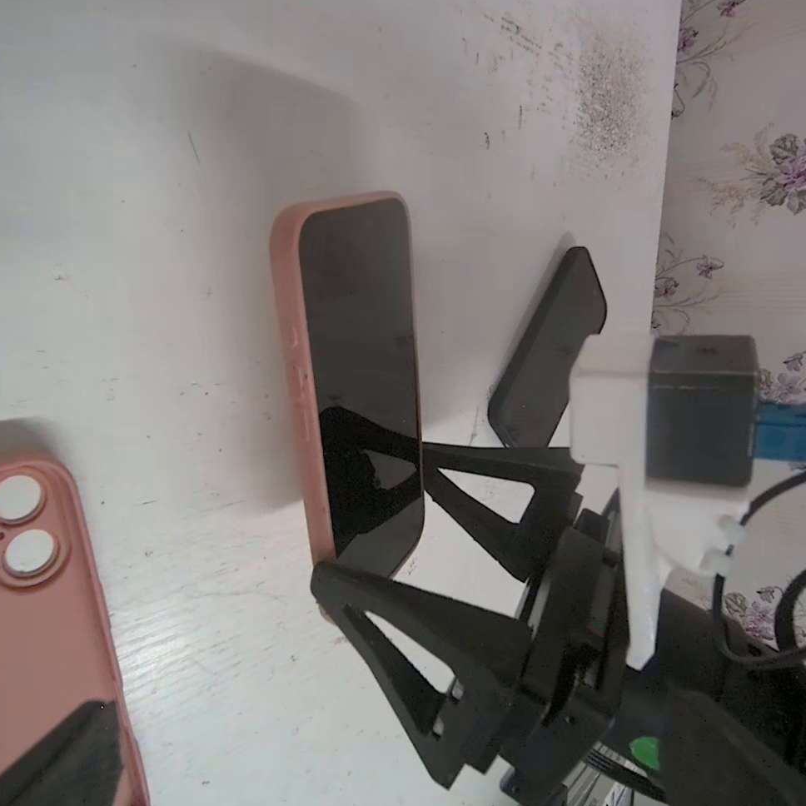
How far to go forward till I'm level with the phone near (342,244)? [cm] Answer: 14.0
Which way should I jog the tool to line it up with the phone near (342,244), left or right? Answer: left
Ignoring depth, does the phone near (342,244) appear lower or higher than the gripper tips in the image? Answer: higher
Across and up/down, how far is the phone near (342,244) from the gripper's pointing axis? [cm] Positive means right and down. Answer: (-1.9, -4.7)
